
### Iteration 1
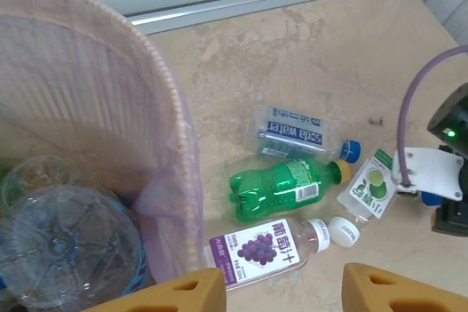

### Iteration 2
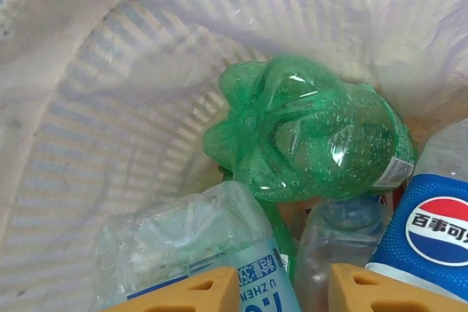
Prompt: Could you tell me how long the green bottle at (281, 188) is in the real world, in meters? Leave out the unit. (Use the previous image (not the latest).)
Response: 0.15

